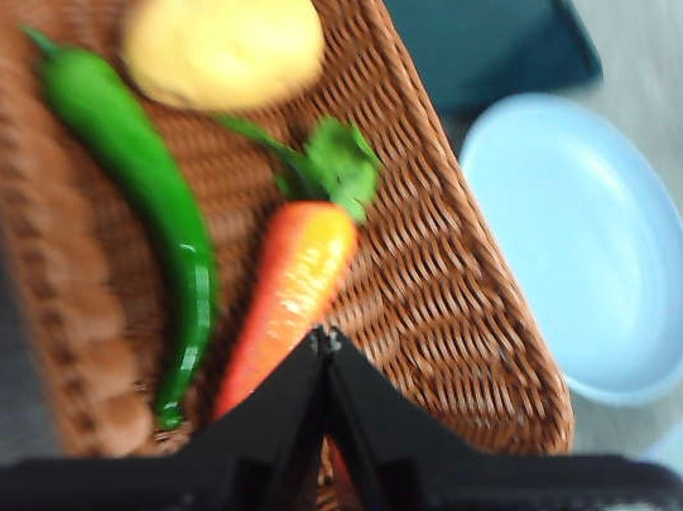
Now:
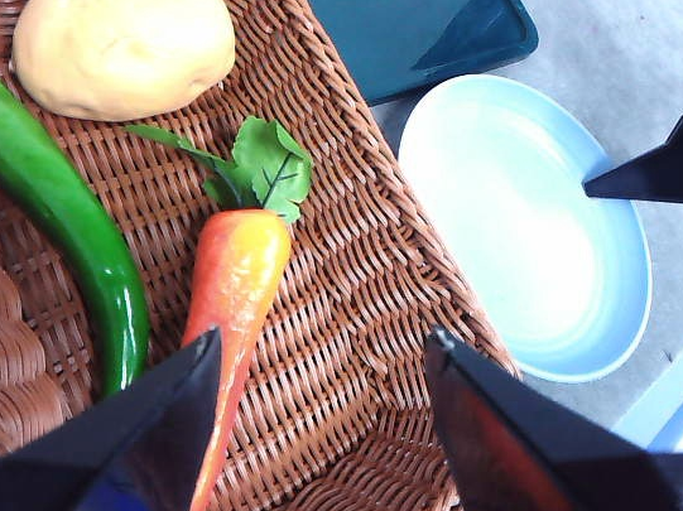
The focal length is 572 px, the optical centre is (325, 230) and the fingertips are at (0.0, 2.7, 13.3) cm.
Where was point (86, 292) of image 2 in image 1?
[166, 264]
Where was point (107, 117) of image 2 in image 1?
[200, 107]
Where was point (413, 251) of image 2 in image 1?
[470, 258]
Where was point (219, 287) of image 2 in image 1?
[286, 271]
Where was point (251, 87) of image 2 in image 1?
[327, 91]
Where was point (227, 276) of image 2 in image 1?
[294, 262]
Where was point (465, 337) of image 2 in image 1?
[515, 346]
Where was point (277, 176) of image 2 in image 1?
[346, 174]
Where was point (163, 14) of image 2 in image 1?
[261, 15]
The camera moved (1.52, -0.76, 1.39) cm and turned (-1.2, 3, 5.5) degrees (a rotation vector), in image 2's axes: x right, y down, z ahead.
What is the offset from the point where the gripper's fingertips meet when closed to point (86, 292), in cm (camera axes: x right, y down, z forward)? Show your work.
Same point in image 1: (166, 264)
Lens distortion: small
Without the rotation = (166, 264) rotated by (1.2, -3, -5.5) degrees = (137, 269)
Disparity in x = 137 − 86 = 51 px
Pixels from centre = 137 − 325 = -188 px
Depth = (focal length × move right − pixels from centre × move ahead) / disparity = (572 × 1.52 − (-188) × 1.39) / 51 = (869.44 − (-261.32)) / 51 = 1130.76 / 51 = 22.2 cm
Right of the camera = (x − centre x) × depth / focal length = (86 − 325) × 22.2 / 572 = -9.3 cm
Down from the camera = (y − centre y) × depth / focal length = (292 − 230) × 22.2 / 572 = 2.4 cm
Offset = (right, down, depth) − fingertips = (-9.3, 2.4, 22.2) − (0.0, 2.7, 13.3) = (-9.3, -0.3, 8.9) cm
Between the fingers? no
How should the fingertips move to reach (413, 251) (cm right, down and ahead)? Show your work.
Same point in image 1: (470, 258)
Lens distortion: small
Without the rotation = (470, 258) rotated by (1.2, -3, -5.5) degrees = (440, 233)
Disparity in x = 440 − 413 = 27 px
Pixels from centre = 440 − 325 = 115 px
Depth = (focal length × move right − pixels from centre × move ahead) / disparity = (572 × 1.52 − 115 × 1.39) / 27 = (869.44 − 159.85) / 27 = 709.59 / 27 = 26.3 cm
Right of the camera = (x − centre x) × depth / focal length = (413 − 325) × 26.3 / 572 = 4.0 cm
Down from the camera = (y − centre y) × depth / focal length = (251 − 230) × 26.3 / 572 = 1.0 cm
Offset = (right, down, depth) − fingertips = (4.0, 1.0, 26.3) − (0.0, 2.7, 13.3) = (4.0, -1.7, 13.0) cm
Between the fingers? no
